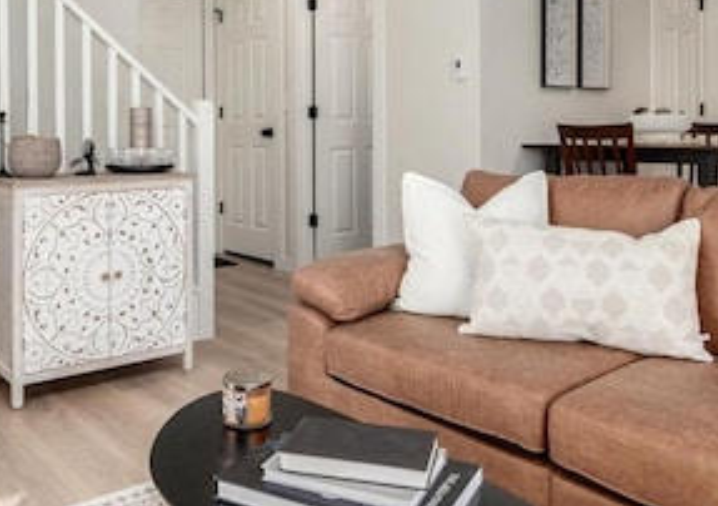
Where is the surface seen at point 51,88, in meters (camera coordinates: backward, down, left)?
(-3.88, -0.88, 1.67)

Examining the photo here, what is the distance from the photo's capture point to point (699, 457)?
1.51 m

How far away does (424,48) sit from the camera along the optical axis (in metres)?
4.12

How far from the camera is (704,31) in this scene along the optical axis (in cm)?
543

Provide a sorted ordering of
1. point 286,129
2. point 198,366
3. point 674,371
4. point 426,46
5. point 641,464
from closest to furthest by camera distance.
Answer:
1. point 641,464
2. point 674,371
3. point 198,366
4. point 426,46
5. point 286,129

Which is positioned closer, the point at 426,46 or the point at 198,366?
the point at 198,366

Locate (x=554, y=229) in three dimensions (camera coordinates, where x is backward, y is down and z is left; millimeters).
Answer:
(-2155, -78, -521)

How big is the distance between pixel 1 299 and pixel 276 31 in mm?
2921

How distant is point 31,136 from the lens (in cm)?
285

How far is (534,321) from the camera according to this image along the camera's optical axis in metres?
2.08

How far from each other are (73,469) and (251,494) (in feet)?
4.18

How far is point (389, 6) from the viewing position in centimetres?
425

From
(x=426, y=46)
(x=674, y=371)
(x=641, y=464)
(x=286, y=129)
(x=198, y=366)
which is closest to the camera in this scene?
(x=641, y=464)

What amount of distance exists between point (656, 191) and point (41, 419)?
213 cm

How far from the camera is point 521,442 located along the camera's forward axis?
1.79 metres

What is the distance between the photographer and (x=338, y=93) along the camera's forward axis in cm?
515

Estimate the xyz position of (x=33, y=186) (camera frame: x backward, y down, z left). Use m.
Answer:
(-2.67, -0.24, 1.19)

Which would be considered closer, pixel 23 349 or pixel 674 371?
pixel 674 371

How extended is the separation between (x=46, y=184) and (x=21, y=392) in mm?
748

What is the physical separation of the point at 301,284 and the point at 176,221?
1.00 metres

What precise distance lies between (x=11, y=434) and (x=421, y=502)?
6.02ft

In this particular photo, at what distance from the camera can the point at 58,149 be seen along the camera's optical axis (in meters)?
2.91

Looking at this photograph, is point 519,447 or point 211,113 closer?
point 519,447
